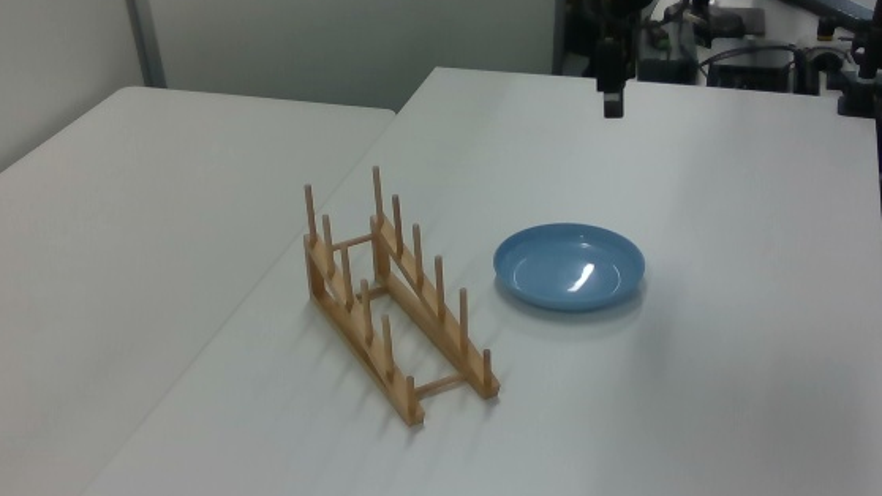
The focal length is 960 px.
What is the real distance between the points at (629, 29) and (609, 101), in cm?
8.0
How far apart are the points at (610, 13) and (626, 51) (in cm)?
5.0
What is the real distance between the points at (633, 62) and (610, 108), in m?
0.100
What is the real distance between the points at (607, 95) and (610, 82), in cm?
2.7
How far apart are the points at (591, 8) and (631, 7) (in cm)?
4.3
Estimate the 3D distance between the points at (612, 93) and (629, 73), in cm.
10.4
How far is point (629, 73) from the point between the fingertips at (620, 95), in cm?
4.4
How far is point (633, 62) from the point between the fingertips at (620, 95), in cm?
4.9
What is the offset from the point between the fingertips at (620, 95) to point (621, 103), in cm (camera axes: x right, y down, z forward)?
-1.0, 2.1, -4.8
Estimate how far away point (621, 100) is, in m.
1.092
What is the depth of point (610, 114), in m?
1.102
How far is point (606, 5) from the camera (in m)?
1.038
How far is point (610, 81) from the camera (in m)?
1.065
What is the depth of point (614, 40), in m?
1.031
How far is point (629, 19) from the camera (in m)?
1.082
